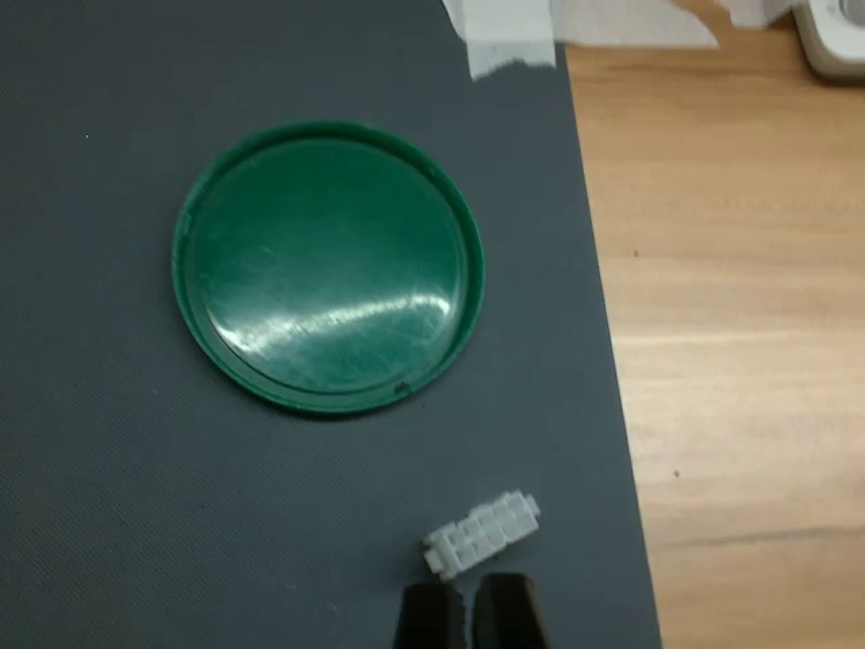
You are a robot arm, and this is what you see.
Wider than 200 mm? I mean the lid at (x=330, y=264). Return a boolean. False
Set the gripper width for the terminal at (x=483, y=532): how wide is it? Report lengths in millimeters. The real width of the terminal at (x=483, y=532) is roughly 11 mm.
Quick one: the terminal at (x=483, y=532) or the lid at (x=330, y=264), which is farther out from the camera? When the lid at (x=330, y=264) and the terminal at (x=483, y=532) are compared by camera distance, the farther is the lid.
